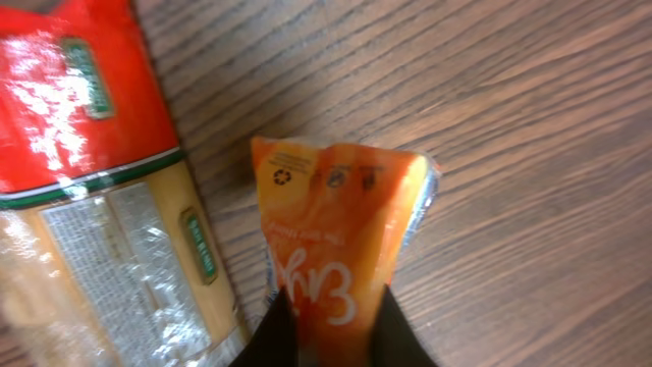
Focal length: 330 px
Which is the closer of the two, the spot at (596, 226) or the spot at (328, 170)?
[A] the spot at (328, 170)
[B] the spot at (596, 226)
[A] the spot at (328, 170)
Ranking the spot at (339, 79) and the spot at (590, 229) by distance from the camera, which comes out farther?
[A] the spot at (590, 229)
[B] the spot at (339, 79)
[A] the spot at (590, 229)
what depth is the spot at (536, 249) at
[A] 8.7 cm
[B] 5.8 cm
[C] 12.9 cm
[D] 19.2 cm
[D] 19.2 cm
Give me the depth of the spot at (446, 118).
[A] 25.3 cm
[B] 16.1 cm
[B] 16.1 cm
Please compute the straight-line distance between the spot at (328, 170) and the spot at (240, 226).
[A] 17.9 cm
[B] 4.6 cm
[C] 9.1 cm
[C] 9.1 cm
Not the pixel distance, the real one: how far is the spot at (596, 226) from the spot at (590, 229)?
0.4 cm
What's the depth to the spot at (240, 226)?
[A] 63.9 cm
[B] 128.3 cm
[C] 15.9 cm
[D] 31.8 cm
[C] 15.9 cm
